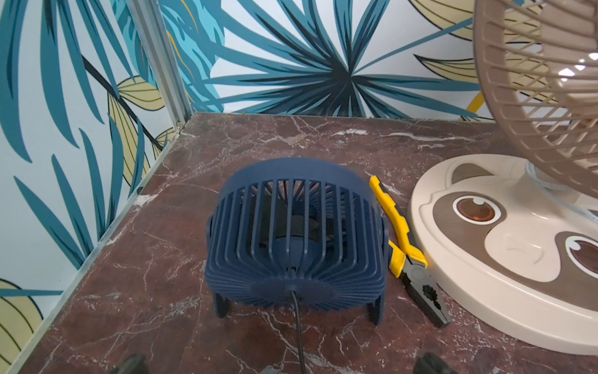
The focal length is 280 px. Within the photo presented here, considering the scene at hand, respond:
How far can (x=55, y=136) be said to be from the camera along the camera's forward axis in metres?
0.306

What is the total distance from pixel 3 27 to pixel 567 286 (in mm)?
551

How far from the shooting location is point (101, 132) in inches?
14.66

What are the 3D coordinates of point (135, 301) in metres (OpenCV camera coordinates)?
(-0.167, 0.109, 0.263)

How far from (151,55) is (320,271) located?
0.458 metres

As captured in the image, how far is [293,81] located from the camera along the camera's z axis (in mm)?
487

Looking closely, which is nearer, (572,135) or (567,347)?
(572,135)

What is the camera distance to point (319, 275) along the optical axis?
173 millimetres

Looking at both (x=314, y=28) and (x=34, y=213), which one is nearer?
(x=34, y=213)

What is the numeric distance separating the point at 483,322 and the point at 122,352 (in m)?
0.323

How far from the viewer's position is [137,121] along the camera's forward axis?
1.455ft

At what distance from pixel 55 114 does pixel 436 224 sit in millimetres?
437

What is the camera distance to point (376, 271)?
0.183 meters

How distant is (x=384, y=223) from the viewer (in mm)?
211

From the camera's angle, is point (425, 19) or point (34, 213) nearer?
point (34, 213)

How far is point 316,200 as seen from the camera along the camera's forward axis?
171 mm

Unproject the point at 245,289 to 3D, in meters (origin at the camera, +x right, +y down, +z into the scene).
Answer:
(-0.039, 0.070, 0.194)
